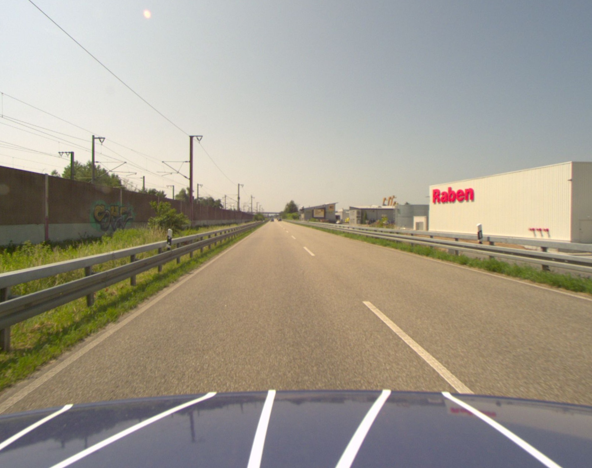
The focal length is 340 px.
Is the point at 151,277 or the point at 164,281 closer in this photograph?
the point at 164,281

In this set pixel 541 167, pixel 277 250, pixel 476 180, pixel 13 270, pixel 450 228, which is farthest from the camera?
pixel 450 228

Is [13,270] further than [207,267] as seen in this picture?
No

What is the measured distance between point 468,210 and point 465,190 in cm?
280

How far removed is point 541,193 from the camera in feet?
120

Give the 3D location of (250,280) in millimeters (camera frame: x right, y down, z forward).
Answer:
(-1296, 1258, 9232)

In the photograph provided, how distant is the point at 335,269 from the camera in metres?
10.9

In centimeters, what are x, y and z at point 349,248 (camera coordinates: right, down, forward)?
(274, 75, 1854)

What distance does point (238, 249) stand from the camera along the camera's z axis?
18357mm

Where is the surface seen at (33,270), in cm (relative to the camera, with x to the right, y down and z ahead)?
(-642, 89, 781)

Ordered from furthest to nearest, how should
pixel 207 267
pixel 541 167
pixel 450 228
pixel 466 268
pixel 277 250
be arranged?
1. pixel 450 228
2. pixel 541 167
3. pixel 277 250
4. pixel 207 267
5. pixel 466 268

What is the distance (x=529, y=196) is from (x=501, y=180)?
4.62m

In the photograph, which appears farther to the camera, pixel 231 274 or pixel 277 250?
pixel 277 250

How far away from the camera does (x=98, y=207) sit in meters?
18.7

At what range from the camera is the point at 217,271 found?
423 inches

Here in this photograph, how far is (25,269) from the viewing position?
886cm

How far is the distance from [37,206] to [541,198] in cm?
4295

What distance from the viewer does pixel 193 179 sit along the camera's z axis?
4137 cm

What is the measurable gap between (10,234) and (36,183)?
257 centimetres

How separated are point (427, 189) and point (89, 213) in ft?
171

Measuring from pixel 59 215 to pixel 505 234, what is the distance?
145 feet

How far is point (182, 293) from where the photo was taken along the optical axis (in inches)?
301

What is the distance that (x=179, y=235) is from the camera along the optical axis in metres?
24.3
